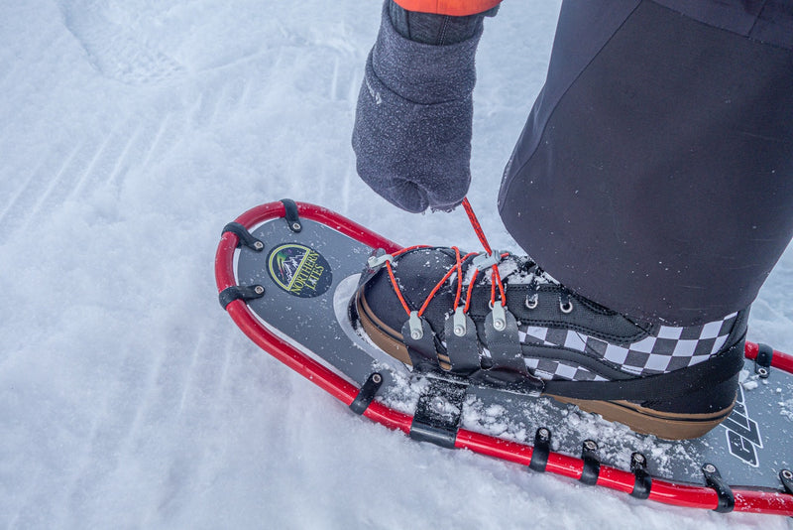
the oval logo sticker_width: 0.060 m
d(the black binding strap at <656, 382>, the brown rubber sole at <593, 406>): 0.064 m
the oval logo sticker distance to camera: 0.730 m
the brown rubber sole distance to camera: 0.629 m
